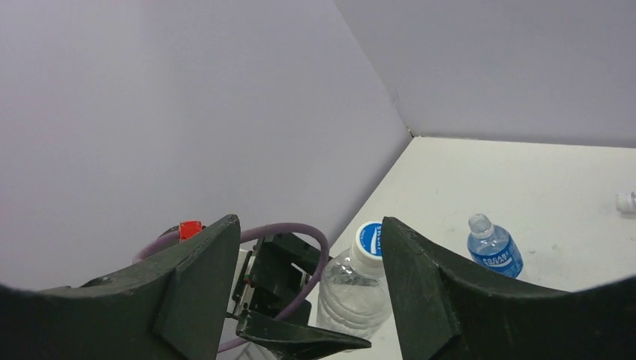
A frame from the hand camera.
Query: Quick one: depth of the blue-labelled bottle near (495, 249) in meters?
Result: 0.456
Query: From the viewpoint of this shot, is the surface at (170, 250) under 0.2m away? Answer yes or no.
Result: yes
Query: Work out how far the surface at (547, 88) is from the camera's viewpoint. Measure in meters.
Result: 0.643
Query: If I'm looking through this camera, how far away is the surface at (276, 17) in meters?
Result: 0.731
Query: Could you figure out which of the surface at (492, 292) and the surface at (388, 261) is farther away?
Result: surface at (388, 261)
Query: distance from the surface at (301, 70) to the blue-labelled bottle near (495, 249) in meters?
Result: 0.569
